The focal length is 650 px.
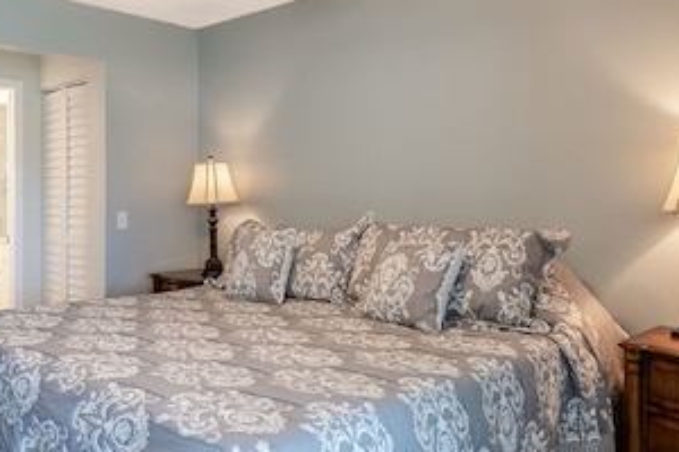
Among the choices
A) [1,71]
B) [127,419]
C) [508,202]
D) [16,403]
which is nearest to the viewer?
[127,419]

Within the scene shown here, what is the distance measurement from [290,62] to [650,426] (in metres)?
2.65

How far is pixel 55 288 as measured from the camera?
4566 mm

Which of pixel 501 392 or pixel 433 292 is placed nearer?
pixel 501 392

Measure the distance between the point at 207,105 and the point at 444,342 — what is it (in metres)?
2.79

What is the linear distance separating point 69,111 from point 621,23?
11.0ft

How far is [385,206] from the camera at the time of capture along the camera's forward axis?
365cm

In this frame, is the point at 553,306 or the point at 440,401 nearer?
the point at 440,401

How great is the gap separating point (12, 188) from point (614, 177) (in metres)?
3.86

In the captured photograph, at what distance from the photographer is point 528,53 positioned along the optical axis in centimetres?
317

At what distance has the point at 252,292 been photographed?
10.4 feet

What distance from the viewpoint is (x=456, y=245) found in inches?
107

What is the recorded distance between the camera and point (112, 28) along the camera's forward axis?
399cm

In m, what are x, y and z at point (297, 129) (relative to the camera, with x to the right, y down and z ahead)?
(-0.28, -0.59, 4.01)

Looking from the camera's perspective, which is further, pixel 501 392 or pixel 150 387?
pixel 501 392

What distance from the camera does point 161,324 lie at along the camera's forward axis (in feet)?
8.42

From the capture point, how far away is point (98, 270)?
13.4 feet

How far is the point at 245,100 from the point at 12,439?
2.85m

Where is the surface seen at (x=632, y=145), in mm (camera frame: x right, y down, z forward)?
(1161, -333, 2930)

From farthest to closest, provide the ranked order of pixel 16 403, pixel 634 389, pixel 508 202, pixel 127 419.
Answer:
pixel 508 202 > pixel 634 389 > pixel 16 403 > pixel 127 419

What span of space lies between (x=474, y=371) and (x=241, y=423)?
85cm

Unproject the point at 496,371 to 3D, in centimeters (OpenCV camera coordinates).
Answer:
(47, 45, 217)

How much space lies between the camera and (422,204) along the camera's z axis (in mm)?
3515
